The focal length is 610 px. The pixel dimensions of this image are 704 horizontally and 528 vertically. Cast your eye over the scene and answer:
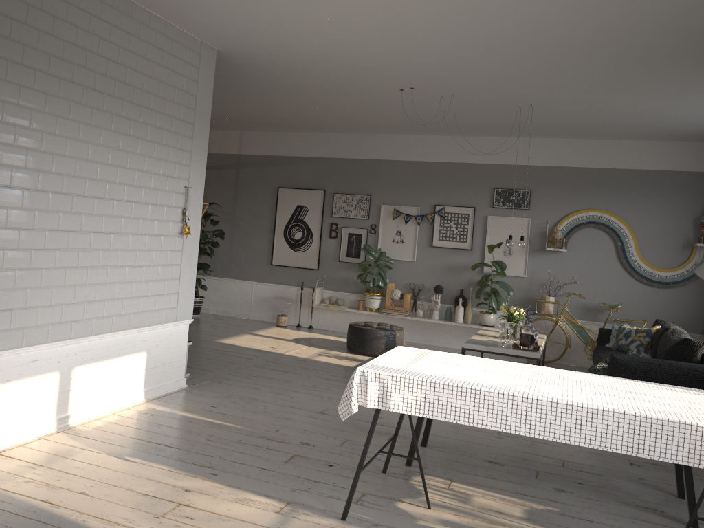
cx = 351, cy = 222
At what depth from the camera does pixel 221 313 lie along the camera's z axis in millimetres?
9850

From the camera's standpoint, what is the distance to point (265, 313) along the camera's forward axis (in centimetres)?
960

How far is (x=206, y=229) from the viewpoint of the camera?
1004cm

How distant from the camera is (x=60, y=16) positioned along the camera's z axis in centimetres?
378

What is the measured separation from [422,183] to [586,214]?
2.27 meters

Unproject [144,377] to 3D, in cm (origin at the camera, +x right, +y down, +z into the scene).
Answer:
(-165, 123, 483)

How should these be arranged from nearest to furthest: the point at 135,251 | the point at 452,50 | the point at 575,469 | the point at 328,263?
the point at 575,469 < the point at 135,251 < the point at 452,50 < the point at 328,263

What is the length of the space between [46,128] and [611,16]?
3.64 m

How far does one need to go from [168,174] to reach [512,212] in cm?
509

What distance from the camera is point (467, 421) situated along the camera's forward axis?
2.85 metres

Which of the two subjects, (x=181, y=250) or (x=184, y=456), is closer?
(x=184, y=456)

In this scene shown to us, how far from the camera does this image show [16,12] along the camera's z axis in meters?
3.49

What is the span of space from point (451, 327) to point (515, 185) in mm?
2173

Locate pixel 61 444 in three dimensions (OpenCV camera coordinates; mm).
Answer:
(-1805, 1380, 3780)

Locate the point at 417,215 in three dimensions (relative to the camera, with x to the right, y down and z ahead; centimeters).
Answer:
(95, -10, 879)

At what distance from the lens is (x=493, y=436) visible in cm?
467

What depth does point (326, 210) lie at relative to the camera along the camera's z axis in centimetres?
933

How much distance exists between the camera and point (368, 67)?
5.59 m

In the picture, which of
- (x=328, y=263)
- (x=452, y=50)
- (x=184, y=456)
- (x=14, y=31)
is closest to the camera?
(x=14, y=31)

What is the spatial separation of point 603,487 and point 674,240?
15.8 feet

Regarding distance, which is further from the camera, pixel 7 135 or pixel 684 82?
pixel 684 82

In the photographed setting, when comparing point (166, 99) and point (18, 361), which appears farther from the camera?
point (166, 99)

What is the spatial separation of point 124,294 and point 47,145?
1.27 meters
